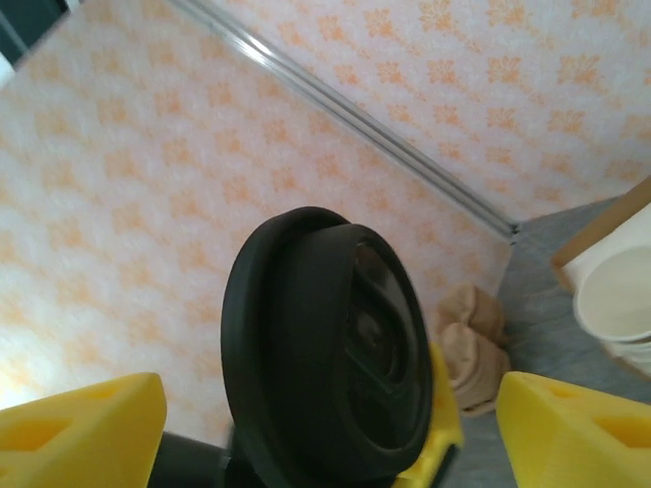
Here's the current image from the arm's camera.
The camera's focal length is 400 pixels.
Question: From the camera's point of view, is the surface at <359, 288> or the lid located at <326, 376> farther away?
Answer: the surface at <359, 288>

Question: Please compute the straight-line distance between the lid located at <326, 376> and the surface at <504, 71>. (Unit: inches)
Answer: 23.8 in

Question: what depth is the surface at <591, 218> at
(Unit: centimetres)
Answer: 66.6 cm

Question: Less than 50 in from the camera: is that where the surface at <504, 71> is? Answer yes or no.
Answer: yes

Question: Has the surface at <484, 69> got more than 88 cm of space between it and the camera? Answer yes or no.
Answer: no

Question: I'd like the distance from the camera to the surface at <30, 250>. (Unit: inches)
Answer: 24.3 in

